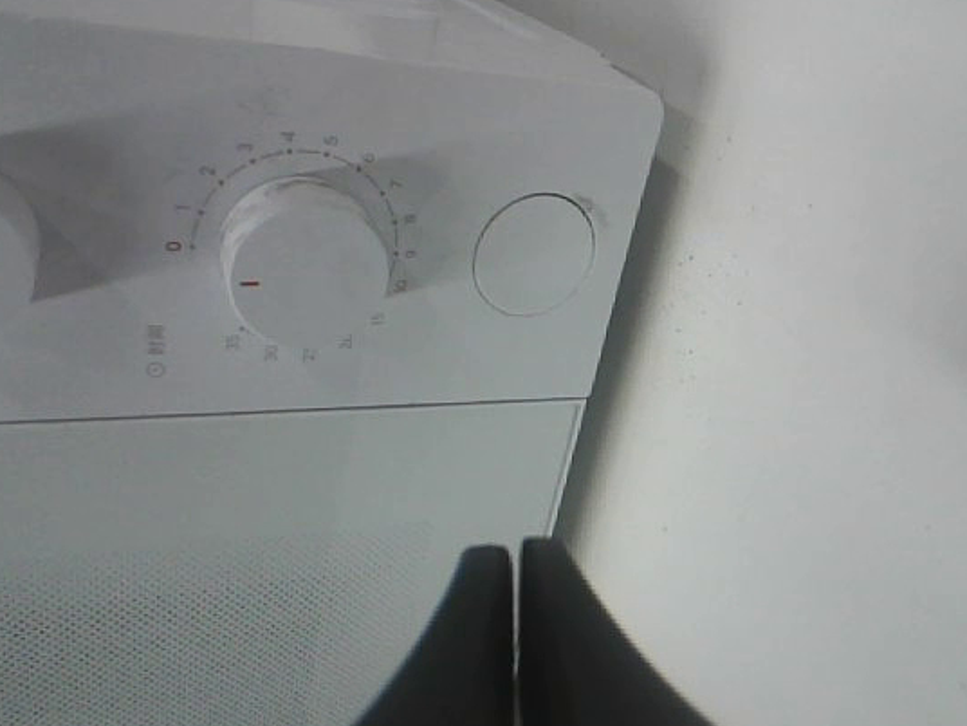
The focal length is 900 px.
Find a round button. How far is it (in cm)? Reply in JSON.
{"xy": [531, 255], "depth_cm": 23.5}
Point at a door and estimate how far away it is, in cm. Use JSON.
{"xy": [190, 571], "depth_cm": 24.2}
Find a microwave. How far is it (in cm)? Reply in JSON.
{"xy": [136, 517], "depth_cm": 22.9}
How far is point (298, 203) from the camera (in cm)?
19.4
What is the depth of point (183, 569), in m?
0.24
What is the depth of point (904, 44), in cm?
17.5
